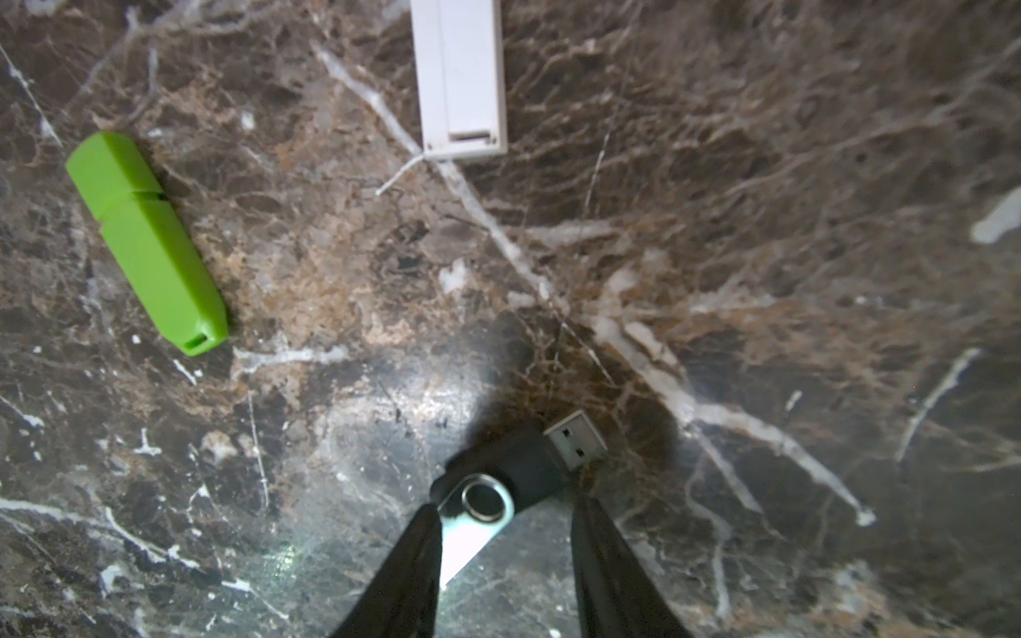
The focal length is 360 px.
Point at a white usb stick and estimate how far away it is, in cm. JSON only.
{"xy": [461, 76], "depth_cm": 7.5}
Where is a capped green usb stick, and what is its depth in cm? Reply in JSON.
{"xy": [149, 243], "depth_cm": 10.1}
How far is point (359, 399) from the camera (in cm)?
11.0
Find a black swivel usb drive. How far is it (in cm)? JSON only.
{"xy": [525, 469], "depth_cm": 9.3}
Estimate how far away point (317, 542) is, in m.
0.13
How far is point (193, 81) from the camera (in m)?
0.10
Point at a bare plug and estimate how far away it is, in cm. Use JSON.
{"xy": [575, 439], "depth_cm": 9.5}
